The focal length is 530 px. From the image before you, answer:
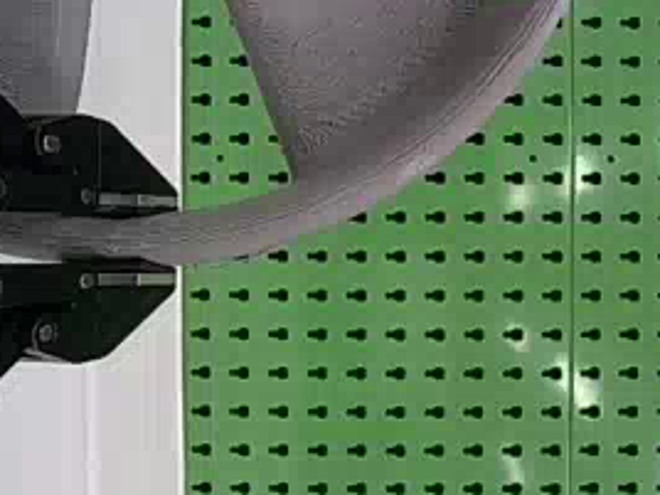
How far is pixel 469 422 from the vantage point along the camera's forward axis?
0.662 m

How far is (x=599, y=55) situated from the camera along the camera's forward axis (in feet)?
2.098

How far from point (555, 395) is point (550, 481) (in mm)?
110

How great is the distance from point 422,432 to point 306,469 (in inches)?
6.08

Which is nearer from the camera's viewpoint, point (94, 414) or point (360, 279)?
point (94, 414)

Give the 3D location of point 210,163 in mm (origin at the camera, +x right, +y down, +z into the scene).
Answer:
(-150, -107, 696)

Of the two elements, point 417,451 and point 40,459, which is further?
point 417,451

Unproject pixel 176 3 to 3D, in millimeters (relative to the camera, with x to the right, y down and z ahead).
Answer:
(-194, -310, 692)

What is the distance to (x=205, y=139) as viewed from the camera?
0.703 metres

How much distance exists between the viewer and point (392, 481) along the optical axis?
67.3 centimetres

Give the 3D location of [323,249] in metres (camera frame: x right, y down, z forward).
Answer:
(-0.006, 0.003, 0.683)

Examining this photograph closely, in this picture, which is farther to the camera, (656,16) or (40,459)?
(656,16)

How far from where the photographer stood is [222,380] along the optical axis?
0.697m

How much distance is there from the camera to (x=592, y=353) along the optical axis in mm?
644

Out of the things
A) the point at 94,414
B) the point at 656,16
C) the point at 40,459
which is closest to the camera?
the point at 40,459

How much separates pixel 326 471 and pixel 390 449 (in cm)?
8.6

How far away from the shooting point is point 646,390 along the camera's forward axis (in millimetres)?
636

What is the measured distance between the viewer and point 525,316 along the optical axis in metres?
0.653

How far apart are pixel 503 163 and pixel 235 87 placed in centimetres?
35.6

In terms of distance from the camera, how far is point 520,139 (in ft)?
2.153

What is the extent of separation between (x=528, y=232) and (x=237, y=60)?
17.11 inches

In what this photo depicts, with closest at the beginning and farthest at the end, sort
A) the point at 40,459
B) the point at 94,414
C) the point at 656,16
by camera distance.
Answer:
the point at 40,459 < the point at 94,414 < the point at 656,16

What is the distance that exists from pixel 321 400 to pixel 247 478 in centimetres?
13.8
